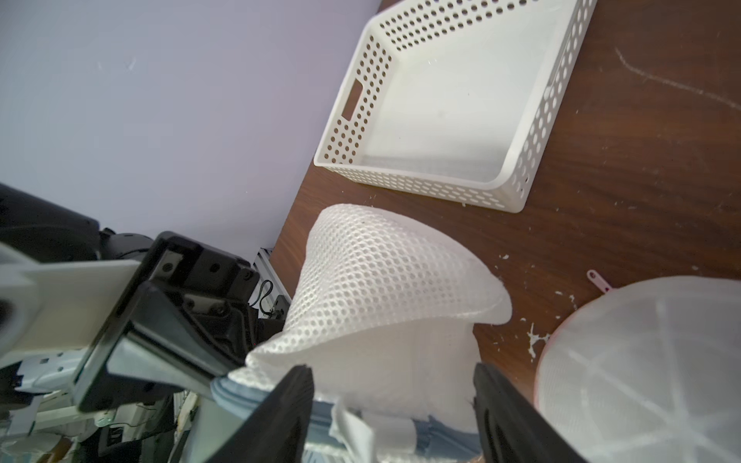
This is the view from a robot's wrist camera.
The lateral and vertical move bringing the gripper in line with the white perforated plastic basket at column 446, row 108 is 0.090 m right and 0.071 m up.
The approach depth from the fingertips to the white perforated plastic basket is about 0.353 m.
